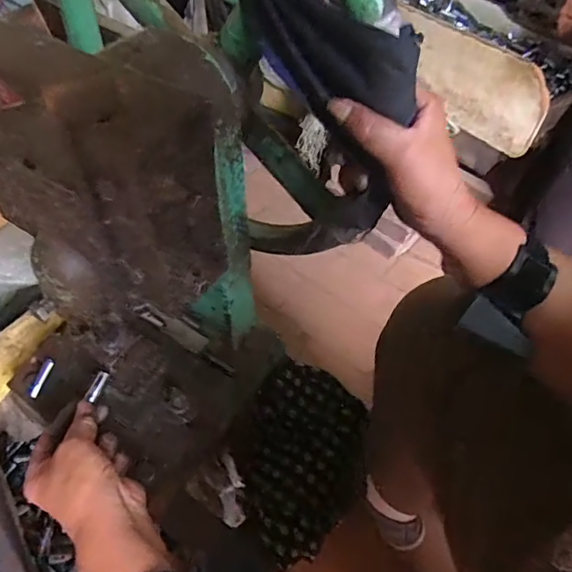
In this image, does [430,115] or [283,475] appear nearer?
[430,115]

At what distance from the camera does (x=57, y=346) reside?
0.528 m

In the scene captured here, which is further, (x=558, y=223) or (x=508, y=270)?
(x=558, y=223)

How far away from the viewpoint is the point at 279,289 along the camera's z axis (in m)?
1.087

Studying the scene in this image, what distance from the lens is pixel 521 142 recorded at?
842 mm

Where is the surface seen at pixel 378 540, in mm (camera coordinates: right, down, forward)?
(142, 392, 813)

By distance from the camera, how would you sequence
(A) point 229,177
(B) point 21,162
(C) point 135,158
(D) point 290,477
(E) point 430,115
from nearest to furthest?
(C) point 135,158, (B) point 21,162, (E) point 430,115, (A) point 229,177, (D) point 290,477

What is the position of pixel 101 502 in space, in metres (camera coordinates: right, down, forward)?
(-0.129, 0.149, 0.360)

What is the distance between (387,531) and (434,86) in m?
0.764

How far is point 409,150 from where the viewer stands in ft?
1.119

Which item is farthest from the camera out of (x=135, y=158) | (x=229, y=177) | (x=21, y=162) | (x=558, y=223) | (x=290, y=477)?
(x=558, y=223)

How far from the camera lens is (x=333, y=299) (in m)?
1.102

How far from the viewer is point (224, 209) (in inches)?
16.97

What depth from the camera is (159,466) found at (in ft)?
1.599

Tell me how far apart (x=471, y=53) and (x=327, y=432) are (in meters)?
0.681

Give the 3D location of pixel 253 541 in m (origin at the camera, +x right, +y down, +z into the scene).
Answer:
(-0.031, 0.232, 0.478)

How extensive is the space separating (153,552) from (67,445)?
0.354 feet

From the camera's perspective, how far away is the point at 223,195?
420mm

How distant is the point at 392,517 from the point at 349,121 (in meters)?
0.642

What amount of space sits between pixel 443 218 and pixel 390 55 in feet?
0.388

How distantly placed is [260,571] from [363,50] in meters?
0.434

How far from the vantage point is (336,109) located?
0.345m
